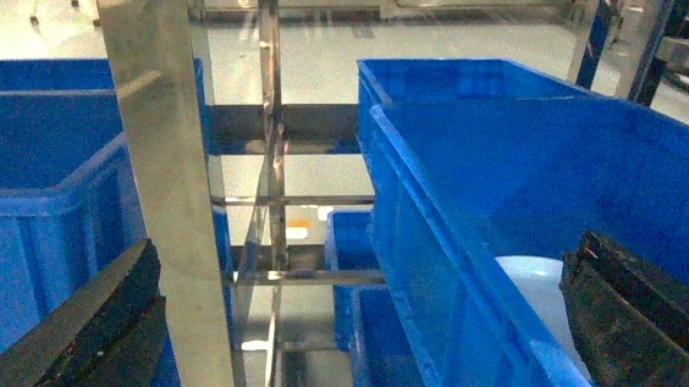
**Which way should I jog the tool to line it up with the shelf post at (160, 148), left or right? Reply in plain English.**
To line up with the shelf post at (160, 148), the gripper must shift left.

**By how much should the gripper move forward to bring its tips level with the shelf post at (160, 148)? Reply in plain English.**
Along the tool axis, the shelf post at (160, 148) sits beyond the tool tip by 0.123 metres.

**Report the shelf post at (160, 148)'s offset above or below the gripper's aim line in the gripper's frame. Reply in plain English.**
The TCP, moving up or down in the gripper's own frame to center on the shelf post at (160, 148), needs to go 0.048 metres down.

